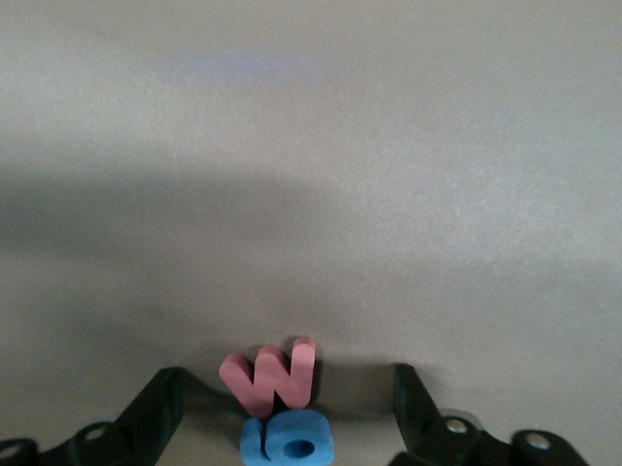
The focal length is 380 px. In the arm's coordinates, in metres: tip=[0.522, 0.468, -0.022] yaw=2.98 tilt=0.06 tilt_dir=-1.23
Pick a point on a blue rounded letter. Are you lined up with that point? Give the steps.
Blue rounded letter: at (288, 443)
Spot straight below the gripper: (288, 371)
Offset right in the picture ≈ 0.002 m
Offset up in the picture ≈ -0.017 m
Picture right, in the arm's axes = (cos(yaw), sin(yaw)) = (cos(2.98), sin(2.98)) = (-0.987, 0.161)
Picture up, in the arm's axes = (-sin(yaw), cos(yaw)) = (-0.161, -0.987)
Move = offset right × picture right + offset up × picture up = 0.002 × (-0.987, 0.161) + (-0.017) × (-0.161, -0.987) = (0.001, 0.017) m
Goal = tip + move = (0.522, 0.468) + (0.001, 0.017) = (0.523, 0.485) m
Distance to move = √(0.001² + 0.017²) = 0.017 m
Lined up (within 0.02 m)? 0.017 < 0.02, so yes
